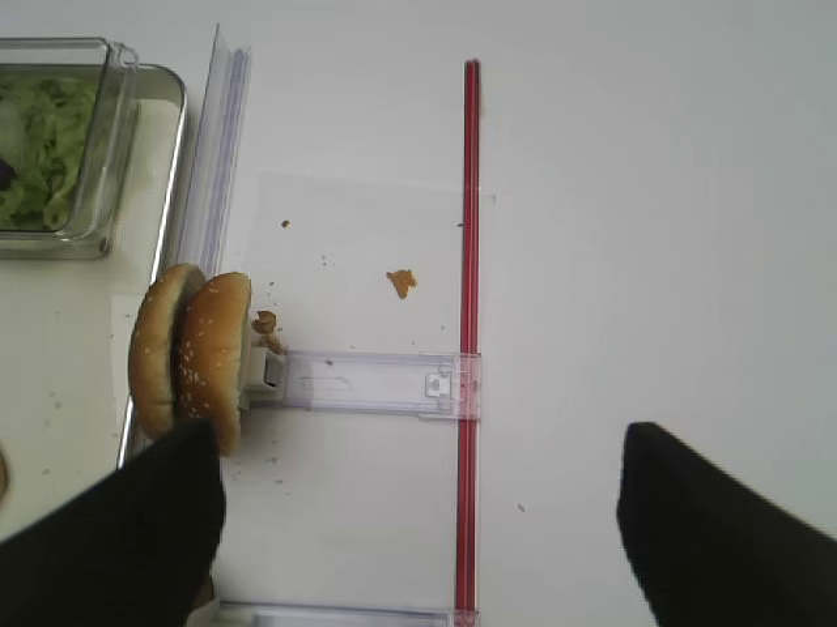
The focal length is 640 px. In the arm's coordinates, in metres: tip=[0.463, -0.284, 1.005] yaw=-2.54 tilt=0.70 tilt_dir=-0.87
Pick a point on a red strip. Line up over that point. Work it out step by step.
Red strip: pixel (466, 515)
Where the gripper would land: (454, 493)
Offset right in the picture ≈ 0.006 m
Offset up in the picture ≈ -0.011 m
Picture right, in the arm's axes = (cos(yaw), sin(yaw)) = (cos(-2.54), sin(-2.54)) = (-0.824, -0.566)
Picture up, in the arm's axes = (-sin(yaw), cos(yaw)) = (0.566, -0.824)
Move = offset right * picture right + offset up * picture up = 0.006 * (-0.824, -0.566) + (-0.011) * (0.566, -0.824) = (-0.011, 0.006) m
Goal = tip + move = (0.463, -0.284) + (-0.011, 0.006) = (0.452, -0.278) m
Distance to move = sqrt((-0.011)^2 + 0.006^2) = 0.013 m
Lined up to begin with (within 0.02 m)? 0.013 < 0.02, so yes
